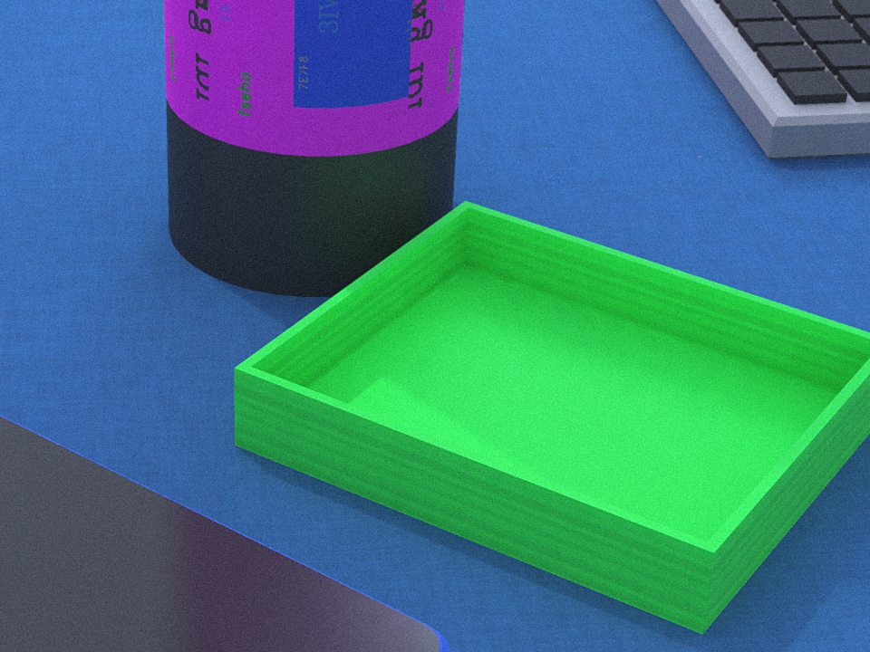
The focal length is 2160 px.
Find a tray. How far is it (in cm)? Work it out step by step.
Location: (566, 407)
Endpoints: (329, 298), (816, 496)
Size in the image = sqrt((816 - 329)**2 + (496 - 298)**2) = 526 px
True size ~ 12.1 cm
Depth = focal length * true size / size in the image = 2160 * 12.1 / 526 = 49.7 cm
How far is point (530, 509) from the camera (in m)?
0.451
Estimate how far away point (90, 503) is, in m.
0.455
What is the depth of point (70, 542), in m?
0.443
